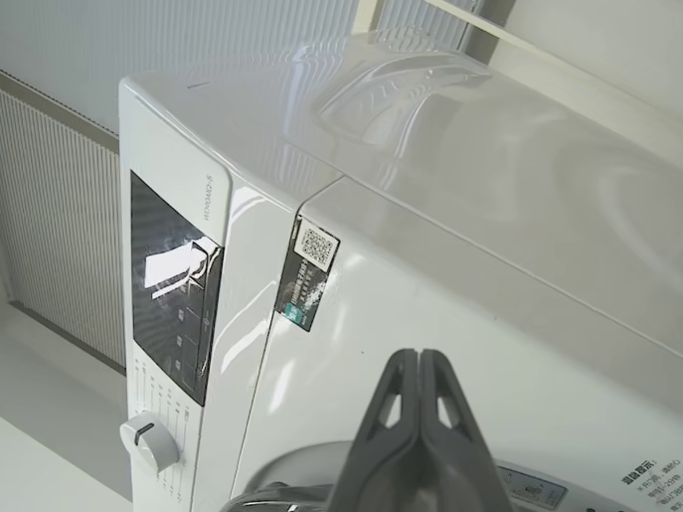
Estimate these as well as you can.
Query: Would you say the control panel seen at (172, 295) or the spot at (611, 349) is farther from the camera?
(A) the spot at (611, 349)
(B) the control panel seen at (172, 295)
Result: B
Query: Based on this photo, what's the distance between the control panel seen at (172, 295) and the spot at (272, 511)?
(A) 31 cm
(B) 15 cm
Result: B
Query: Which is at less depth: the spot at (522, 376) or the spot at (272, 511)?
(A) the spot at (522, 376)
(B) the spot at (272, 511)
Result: A
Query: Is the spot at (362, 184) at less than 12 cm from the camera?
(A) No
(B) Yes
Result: A
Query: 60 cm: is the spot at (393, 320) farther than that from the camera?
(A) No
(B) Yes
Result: A
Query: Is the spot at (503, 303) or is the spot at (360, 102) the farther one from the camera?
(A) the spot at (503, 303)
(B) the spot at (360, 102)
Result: B
